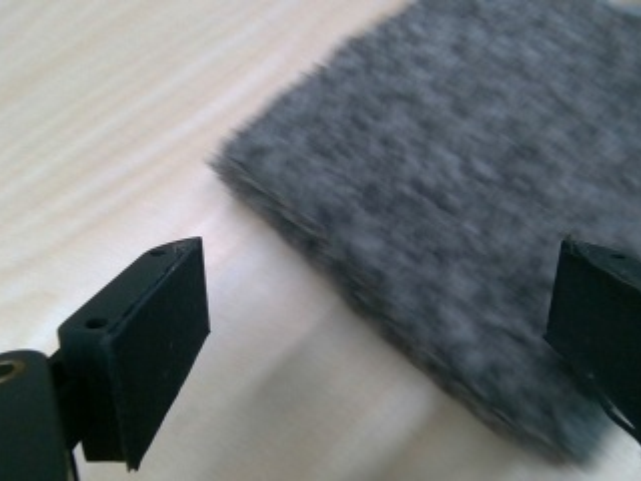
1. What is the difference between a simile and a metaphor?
A simile compares things using words such as "like" or "as", while a metaphor says one thing is another.
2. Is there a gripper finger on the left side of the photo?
Yes, there is.
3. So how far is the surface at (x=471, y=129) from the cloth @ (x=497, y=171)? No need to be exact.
Roughly 16 mm.
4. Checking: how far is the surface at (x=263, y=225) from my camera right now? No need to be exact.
Roughly 145 mm.
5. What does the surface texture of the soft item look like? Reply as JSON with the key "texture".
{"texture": "fuzzy and mottled"}
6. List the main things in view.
Dark grey fuzzy fabric piece, pale wood-grain surface, black gripper fingers
